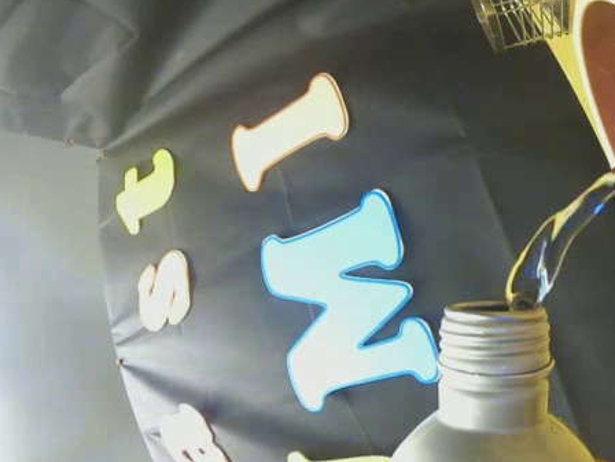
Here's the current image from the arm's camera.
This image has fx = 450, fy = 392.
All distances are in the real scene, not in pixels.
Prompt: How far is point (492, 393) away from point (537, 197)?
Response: around 556 mm

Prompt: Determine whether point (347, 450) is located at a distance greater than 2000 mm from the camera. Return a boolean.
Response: false

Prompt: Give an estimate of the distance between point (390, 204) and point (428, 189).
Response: around 67 mm

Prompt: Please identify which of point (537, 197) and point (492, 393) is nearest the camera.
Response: point (492, 393)

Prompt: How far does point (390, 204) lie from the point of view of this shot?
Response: around 698 mm

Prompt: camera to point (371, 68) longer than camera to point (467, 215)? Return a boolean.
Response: true

